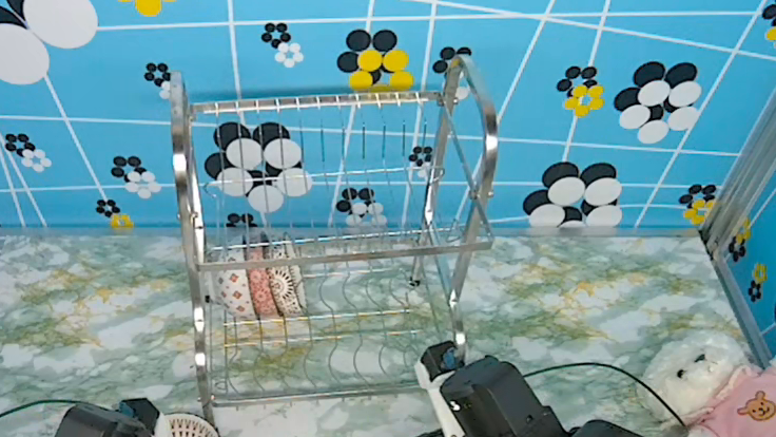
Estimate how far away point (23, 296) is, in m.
1.15
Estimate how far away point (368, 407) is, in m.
1.04
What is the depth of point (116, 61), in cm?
104.6
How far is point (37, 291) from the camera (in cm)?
115.7
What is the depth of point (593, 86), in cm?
107.4
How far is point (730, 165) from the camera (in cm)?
116.9
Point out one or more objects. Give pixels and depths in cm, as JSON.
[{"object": "black leaf patterned bowl", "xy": [265, 304], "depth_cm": 100.2}, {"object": "green patterned white bowl", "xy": [233, 283], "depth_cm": 98.8}]
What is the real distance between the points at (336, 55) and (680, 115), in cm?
50.1
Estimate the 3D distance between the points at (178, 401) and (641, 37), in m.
0.77
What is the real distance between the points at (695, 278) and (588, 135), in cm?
27.1
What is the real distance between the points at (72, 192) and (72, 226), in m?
0.07
